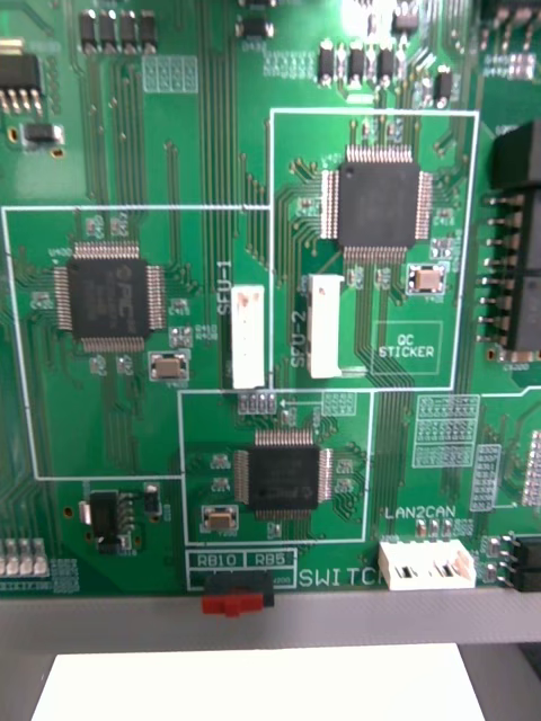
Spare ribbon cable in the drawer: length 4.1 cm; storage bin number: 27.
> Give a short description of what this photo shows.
It shows a green circuit board with several square black chips, small components and white connectors. White printed lines divide parts of the board into sections. A grey strip and a bright white flat surface are at the bottom of the view.
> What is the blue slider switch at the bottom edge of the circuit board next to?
The slider switch is red, not blue, and it sits next to the printed word SWITCH.
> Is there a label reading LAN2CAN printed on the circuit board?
Yes, there is.
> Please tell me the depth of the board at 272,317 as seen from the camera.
Maybe 2.2 in.
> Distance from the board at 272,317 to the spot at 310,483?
0.9 in
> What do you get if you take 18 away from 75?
57
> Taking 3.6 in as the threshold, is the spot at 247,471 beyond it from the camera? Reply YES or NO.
NO
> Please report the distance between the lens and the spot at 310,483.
I'd estimate 2.4 in.
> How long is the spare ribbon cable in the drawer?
The spare ribbon cable is 4.1 cm long.
